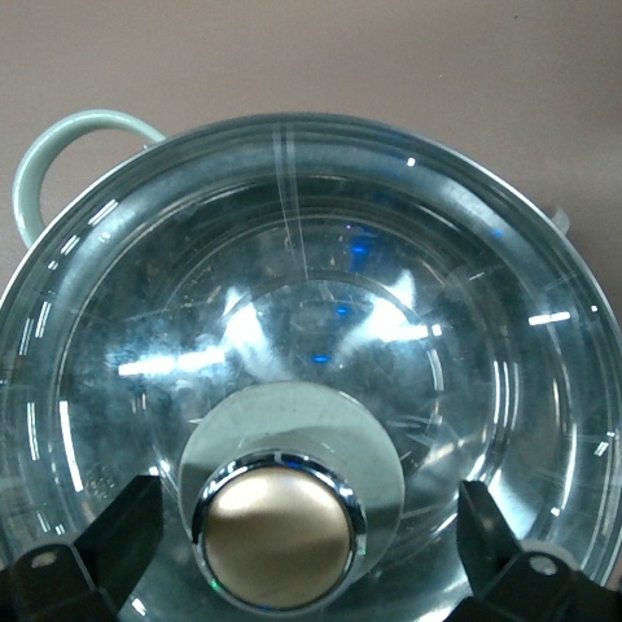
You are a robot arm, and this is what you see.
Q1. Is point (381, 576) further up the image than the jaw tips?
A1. no

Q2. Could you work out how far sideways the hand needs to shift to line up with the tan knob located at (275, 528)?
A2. left 0.006 meters

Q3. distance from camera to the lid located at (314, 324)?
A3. around 0.202 meters

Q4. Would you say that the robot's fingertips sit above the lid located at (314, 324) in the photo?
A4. no

